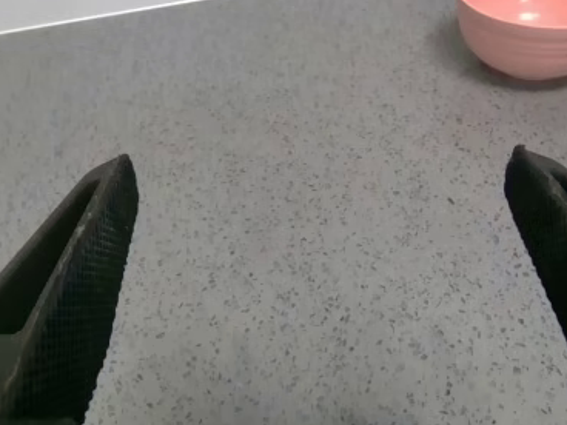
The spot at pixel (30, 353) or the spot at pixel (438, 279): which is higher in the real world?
It's the spot at pixel (30, 353).
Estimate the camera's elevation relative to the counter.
The camera is at 26.4 cm.
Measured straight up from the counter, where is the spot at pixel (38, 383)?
Its height is 19.7 cm.
